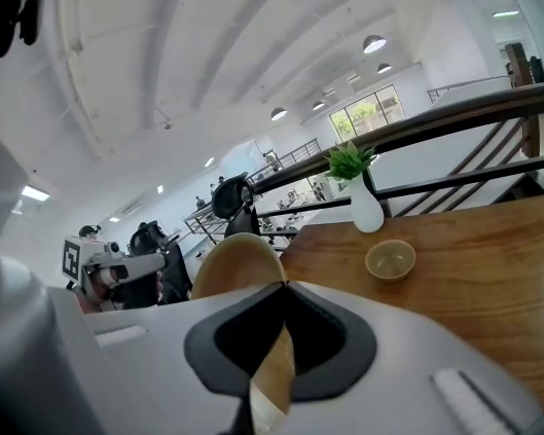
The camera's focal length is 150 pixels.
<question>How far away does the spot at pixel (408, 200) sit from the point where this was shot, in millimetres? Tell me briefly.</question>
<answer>The z-distance from the camera to the spot at pixel (408, 200) is 1658 millimetres.</answer>
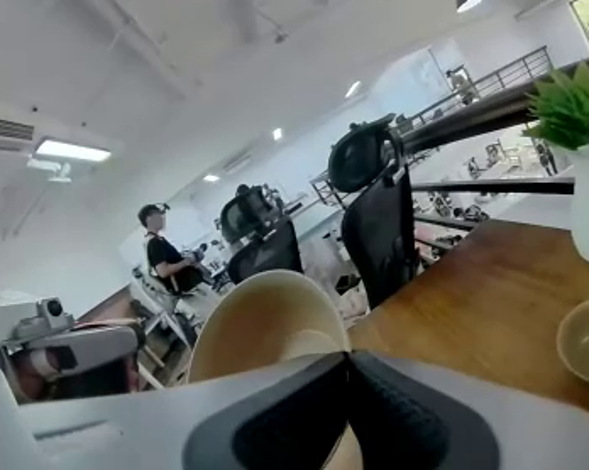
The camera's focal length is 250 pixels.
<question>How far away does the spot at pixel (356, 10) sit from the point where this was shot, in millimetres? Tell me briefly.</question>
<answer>The z-distance from the camera to the spot at pixel (356, 10) is 3745 millimetres.</answer>
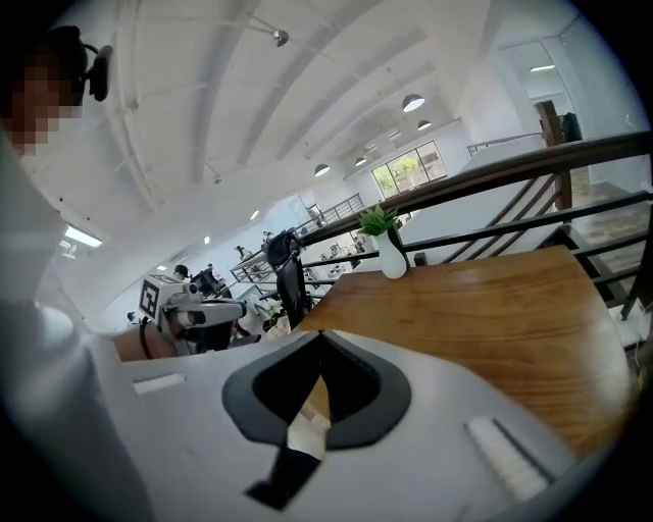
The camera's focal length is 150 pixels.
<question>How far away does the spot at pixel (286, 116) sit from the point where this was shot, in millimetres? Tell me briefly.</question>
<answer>The z-distance from the camera to the spot at pixel (286, 116) is 3197 millimetres.</answer>
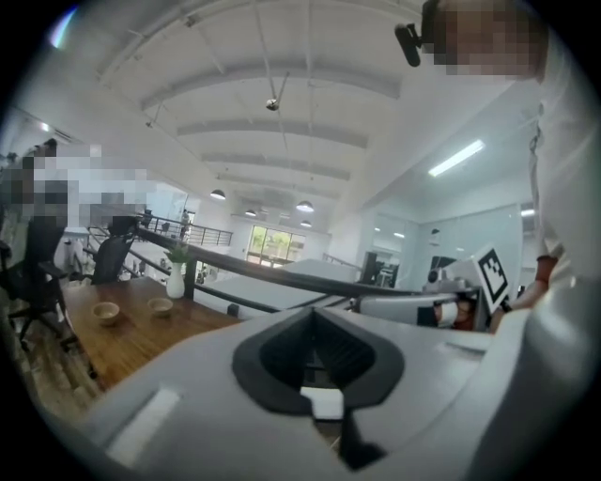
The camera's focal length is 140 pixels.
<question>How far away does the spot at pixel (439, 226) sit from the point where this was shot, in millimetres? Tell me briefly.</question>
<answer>The z-distance from the camera to the spot at pixel (439, 226) is 2744 millimetres.</answer>
